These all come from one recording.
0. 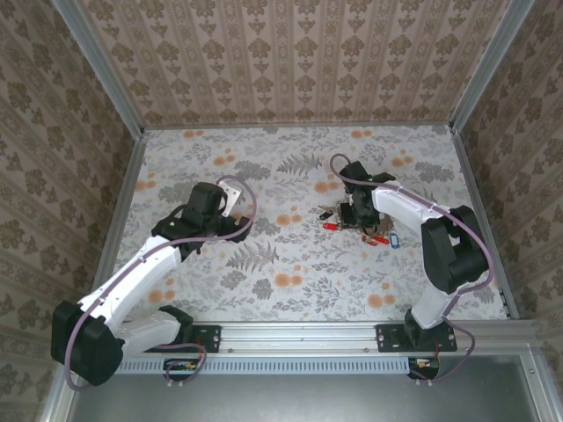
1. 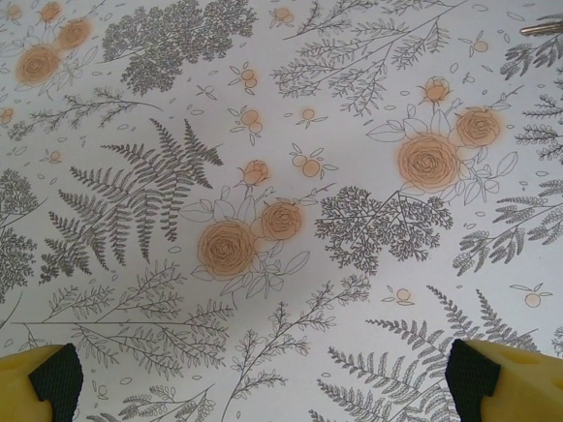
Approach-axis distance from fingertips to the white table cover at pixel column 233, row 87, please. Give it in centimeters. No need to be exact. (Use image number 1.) 24 cm
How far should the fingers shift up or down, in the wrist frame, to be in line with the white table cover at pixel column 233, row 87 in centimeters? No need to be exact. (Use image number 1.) 4 cm up
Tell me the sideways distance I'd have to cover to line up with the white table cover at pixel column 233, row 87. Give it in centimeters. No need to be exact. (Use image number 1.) 2 cm left
